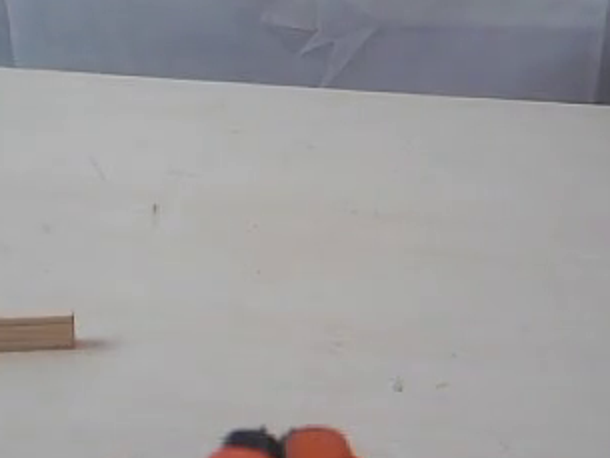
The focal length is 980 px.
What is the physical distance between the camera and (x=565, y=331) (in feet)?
1.507

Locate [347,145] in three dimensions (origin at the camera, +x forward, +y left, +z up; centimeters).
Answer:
(61.2, -2.6, 5.2)

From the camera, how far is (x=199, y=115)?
2.086 ft

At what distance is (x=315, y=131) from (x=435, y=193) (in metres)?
0.100

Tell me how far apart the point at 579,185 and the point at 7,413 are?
1.162ft

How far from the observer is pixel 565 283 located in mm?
494

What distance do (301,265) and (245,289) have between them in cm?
3.5

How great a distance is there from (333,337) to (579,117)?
308 millimetres

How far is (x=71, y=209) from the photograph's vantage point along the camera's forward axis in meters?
0.527

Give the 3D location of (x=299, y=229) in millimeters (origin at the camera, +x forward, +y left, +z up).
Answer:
(523, 3, 0)

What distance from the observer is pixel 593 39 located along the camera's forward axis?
800mm

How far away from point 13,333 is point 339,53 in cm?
46.1

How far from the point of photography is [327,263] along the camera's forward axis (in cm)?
49.6

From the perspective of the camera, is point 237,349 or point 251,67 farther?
point 251,67

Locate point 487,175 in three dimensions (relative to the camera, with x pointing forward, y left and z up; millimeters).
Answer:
(589, -108, 32)

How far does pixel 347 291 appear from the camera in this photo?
0.477m

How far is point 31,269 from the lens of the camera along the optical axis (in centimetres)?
47.7

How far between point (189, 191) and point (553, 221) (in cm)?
20.3

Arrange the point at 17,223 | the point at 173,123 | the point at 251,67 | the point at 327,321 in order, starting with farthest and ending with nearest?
1. the point at 251,67
2. the point at 173,123
3. the point at 17,223
4. the point at 327,321

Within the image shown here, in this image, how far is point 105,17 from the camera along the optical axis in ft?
2.647

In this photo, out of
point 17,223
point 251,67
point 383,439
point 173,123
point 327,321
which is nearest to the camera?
point 383,439

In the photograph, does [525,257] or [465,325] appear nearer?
[465,325]
